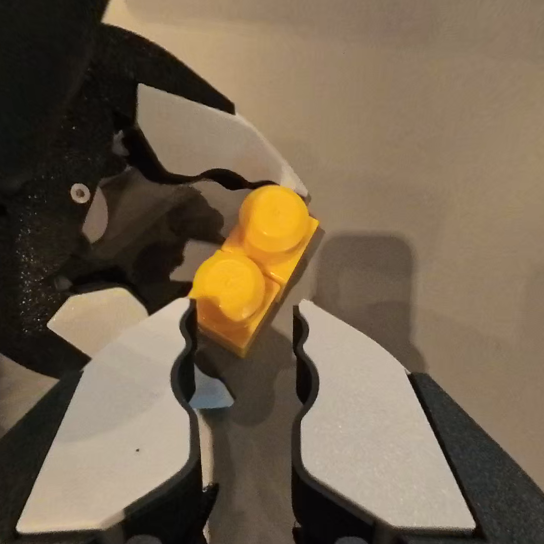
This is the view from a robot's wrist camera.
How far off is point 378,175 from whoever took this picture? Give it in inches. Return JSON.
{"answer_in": 9.1}
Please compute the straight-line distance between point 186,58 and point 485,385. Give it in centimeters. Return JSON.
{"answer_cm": 23.9}
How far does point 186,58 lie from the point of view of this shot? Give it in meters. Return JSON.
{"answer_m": 0.243}
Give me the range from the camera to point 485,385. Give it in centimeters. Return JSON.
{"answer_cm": 20.0}
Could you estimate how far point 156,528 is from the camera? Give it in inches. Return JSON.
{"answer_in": 2.4}
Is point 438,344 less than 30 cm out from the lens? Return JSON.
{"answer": true}
